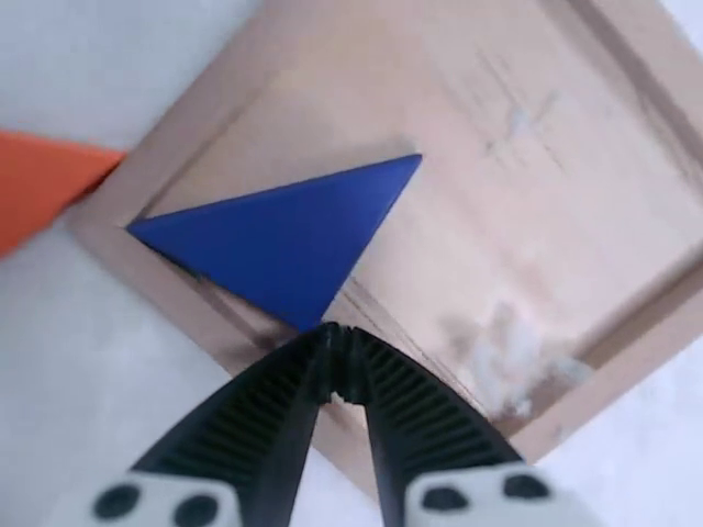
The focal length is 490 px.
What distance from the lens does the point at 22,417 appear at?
131 millimetres

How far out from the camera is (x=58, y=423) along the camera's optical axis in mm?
131

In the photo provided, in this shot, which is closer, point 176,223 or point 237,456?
point 237,456

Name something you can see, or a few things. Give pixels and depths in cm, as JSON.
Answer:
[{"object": "tray", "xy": [549, 143], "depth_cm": 11.6}, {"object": "blue triangle", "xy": [274, 236], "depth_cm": 11.8}]

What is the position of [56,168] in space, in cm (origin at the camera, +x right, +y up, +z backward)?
(-6.7, 2.1, -10.8)

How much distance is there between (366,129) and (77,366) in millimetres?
94

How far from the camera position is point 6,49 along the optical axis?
102 mm

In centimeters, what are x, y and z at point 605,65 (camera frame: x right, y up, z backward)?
(5.3, 4.4, -11.0)

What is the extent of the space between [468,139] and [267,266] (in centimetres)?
5.6

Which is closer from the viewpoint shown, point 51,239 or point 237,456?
point 237,456

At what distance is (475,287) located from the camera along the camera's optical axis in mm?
125

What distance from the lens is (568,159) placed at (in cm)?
11.7

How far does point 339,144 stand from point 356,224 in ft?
0.062

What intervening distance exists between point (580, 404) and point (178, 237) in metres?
0.111

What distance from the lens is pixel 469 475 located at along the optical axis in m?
0.077

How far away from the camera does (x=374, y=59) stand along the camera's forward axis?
0.108m

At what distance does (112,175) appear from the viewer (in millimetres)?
109

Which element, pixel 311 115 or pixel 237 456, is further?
pixel 311 115
